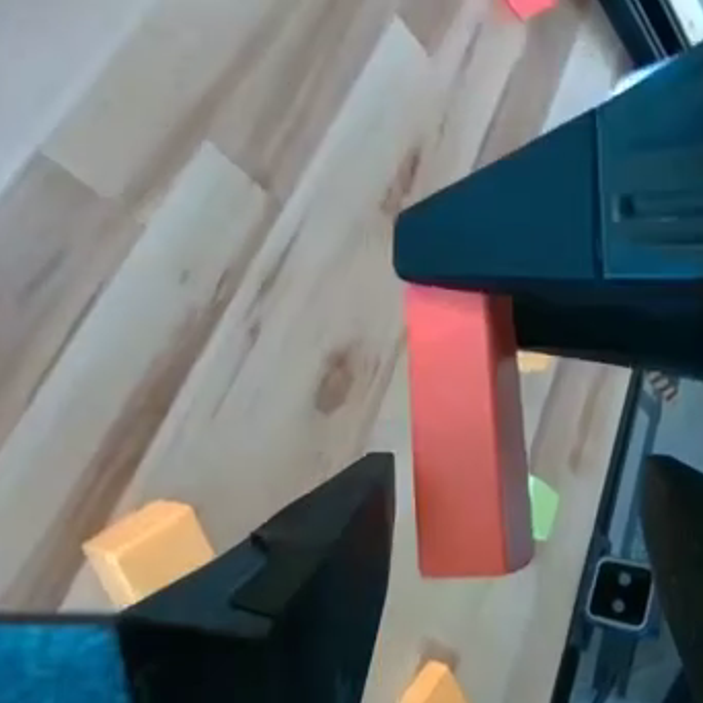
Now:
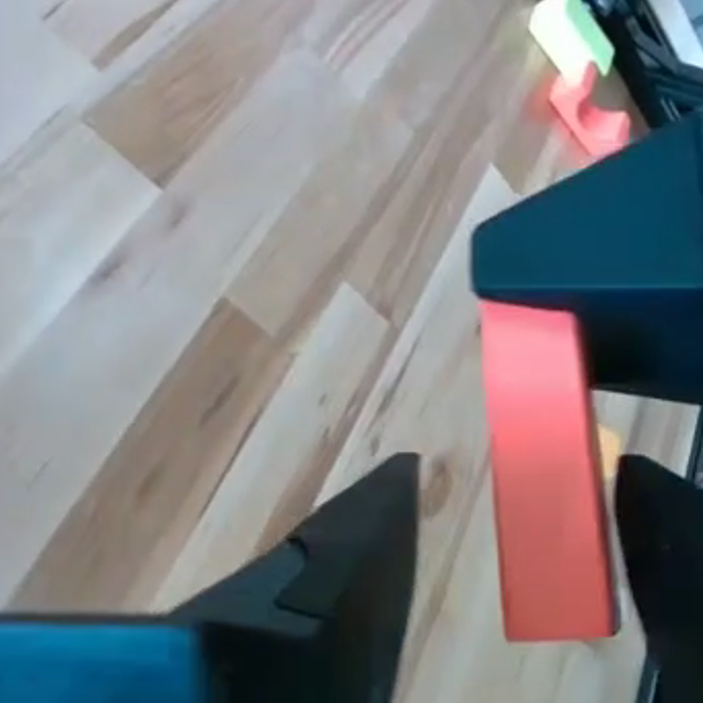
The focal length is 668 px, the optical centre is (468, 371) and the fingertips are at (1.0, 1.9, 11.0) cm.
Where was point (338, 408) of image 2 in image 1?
[205, 287]
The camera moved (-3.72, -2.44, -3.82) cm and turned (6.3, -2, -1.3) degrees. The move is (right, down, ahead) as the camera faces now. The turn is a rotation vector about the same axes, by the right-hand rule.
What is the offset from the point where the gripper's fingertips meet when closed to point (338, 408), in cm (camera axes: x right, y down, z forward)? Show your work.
In image 1: (205, 287)
Lens distortion: small
Corrected for the turn = (205, 287) rotated by (-6.3, 2, 1.3) degrees = (235, 356)
Shift in x = 235 - 338 = -103 px
Pixels from centre = 235 - 468 = -233 px
Depth = (focal length · move right - pixels from centre · move ahead) / shift = (668 · (-3.72) - (-233) · (-3.82)) / (-103) = (-2484.96 - 890.06) / (-103) = -3375.02 / (-103) = 32.8 cm
Right of the camera = (x - centre x) · depth / focal length = (338 - 468) · 32.8 / 668 = -6.4 cm
Down from the camera = (y - centre y) · depth / focal length = (408 - 371) · 32.8 / 668 = 1.8 cm
Offset = (right, down, depth) - fingertips = (-6.4, 1.8, 32.8) - (1.0, 1.9, 11.0) = (-7.4, -0.1, 21.8) cm
If I closed now, would that point be between the fingertips? no
